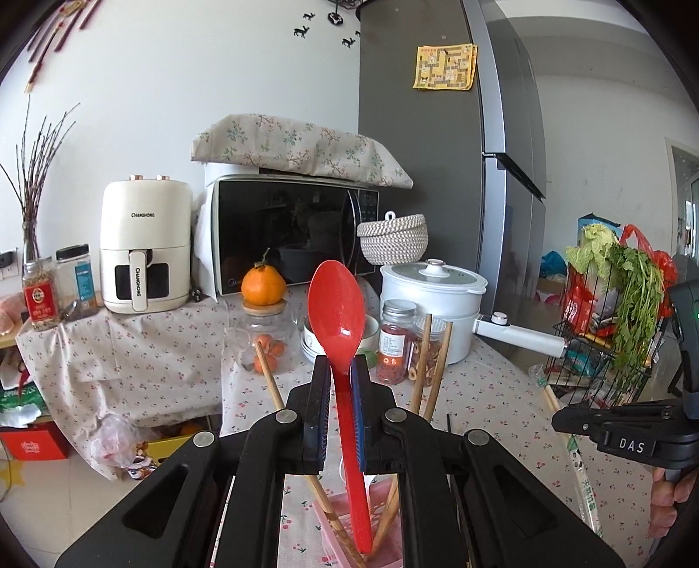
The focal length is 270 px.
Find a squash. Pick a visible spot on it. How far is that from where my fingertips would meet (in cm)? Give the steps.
Where the fingertips would meet: pixel (341, 365), depth ≈ 13.1 cm
Squash: pixel (263, 286), depth ≈ 45.5 cm
Ahead = object depth − fingertip depth = 45.5 − 13.1 = 32.4 cm
Right of the fingertips ≈ -13.7 cm
Down from the fingertips ≈ -4.9 cm
Distance = √(ahead² + right² + down²) = √(32.4² + (-13.7)² + (-4.9)²) = 35.5 cm
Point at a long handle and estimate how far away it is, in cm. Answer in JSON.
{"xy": [314, 482], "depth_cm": 15.1}
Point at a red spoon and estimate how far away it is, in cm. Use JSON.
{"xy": [336, 302], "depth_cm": 15.3}
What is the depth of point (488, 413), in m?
0.38
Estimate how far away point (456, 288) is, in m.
0.46
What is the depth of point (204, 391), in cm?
55.9
